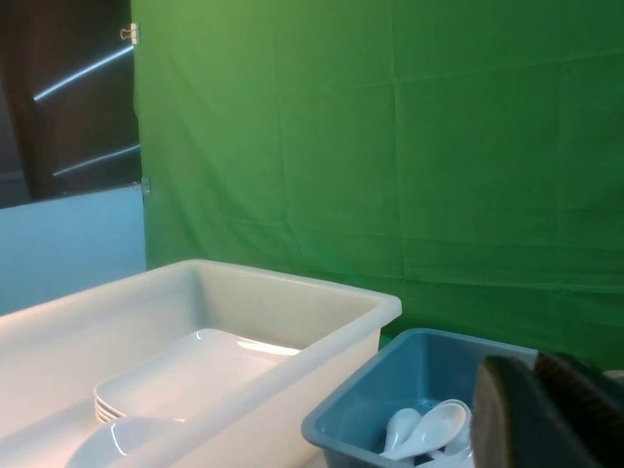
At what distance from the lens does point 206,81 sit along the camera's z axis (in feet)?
2.981

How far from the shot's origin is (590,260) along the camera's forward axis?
661 millimetres

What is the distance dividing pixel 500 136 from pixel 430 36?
0.147m

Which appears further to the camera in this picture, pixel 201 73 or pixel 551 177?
pixel 201 73

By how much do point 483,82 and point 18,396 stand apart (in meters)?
0.678

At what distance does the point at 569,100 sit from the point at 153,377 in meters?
0.622

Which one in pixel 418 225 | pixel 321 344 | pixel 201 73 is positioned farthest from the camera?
pixel 201 73

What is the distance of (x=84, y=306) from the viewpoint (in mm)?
794

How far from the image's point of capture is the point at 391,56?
740mm

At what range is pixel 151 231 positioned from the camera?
1.041m

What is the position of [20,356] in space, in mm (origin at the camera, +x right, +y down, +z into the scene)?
(-361, 152, 731)

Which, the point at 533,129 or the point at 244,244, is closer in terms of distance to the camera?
the point at 533,129

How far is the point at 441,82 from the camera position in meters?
0.713

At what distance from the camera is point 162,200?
1.012 metres

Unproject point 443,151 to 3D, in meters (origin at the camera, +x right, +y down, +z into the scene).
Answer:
(0.162, -0.102, 0.728)

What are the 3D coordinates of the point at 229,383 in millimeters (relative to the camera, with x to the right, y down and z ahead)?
(-109, 199, 782)

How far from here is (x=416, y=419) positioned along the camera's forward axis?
661mm

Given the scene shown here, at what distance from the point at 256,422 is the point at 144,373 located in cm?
30.2

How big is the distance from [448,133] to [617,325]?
0.951 feet

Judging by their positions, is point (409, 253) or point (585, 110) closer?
point (585, 110)

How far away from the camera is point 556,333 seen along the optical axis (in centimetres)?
69.6

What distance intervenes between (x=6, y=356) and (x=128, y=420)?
21.6 centimetres

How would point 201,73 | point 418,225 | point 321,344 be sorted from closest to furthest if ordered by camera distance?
point 321,344 < point 418,225 < point 201,73
